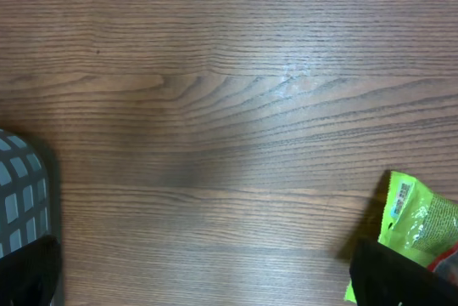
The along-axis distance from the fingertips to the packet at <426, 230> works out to 0.141 meters.
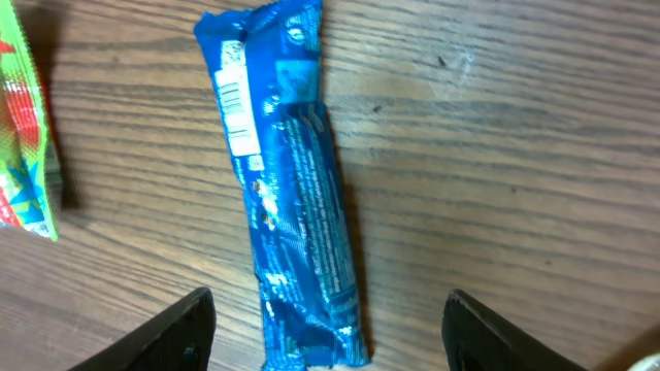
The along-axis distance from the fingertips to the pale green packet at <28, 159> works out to 0.102 meters.
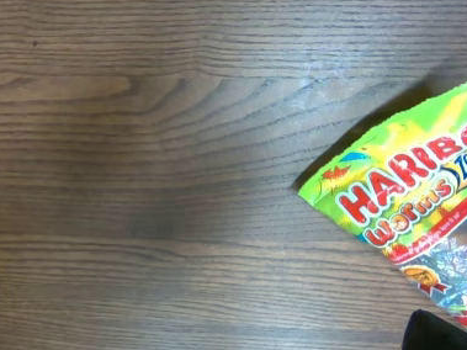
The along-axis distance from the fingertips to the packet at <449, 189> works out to 0.166 meters.
